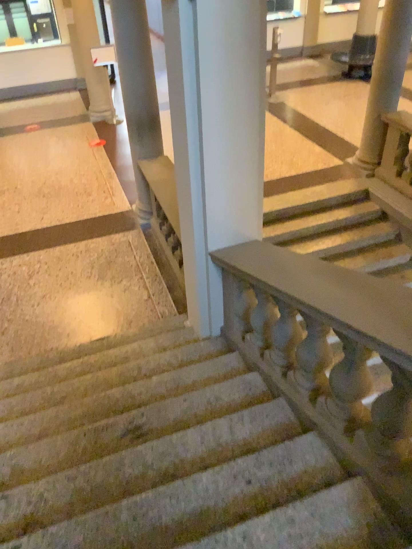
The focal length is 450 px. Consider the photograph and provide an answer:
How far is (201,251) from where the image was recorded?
3.06 meters

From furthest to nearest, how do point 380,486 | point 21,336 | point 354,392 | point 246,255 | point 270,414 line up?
point 21,336 > point 246,255 > point 270,414 > point 354,392 > point 380,486

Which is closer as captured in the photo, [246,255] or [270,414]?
[270,414]

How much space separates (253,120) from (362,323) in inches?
58.6

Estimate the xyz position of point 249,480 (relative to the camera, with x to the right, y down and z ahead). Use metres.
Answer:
(0.19, 0.93, 2.00)

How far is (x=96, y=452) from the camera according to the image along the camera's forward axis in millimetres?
2445

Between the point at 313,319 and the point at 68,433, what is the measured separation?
1681 millimetres

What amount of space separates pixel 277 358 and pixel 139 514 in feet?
3.81

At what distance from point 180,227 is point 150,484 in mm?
1892

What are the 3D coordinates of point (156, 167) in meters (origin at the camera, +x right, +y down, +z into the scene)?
(-0.52, -1.09, 4.91)

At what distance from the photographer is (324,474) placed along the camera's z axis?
2.00 m

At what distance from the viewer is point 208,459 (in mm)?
2260

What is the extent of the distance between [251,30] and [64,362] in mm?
2838

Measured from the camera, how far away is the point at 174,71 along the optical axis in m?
2.44

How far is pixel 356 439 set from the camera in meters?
1.94

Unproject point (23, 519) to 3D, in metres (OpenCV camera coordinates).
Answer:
(-0.82, 1.13, 2.05)

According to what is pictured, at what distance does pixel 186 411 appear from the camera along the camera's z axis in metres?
2.70

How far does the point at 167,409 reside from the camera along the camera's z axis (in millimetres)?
2764

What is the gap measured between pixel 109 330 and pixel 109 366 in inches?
32.0

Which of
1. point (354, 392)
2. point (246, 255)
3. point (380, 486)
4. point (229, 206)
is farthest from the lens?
point (229, 206)

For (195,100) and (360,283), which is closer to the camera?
(360,283)

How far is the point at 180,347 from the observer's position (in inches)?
144

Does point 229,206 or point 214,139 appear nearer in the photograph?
point 214,139
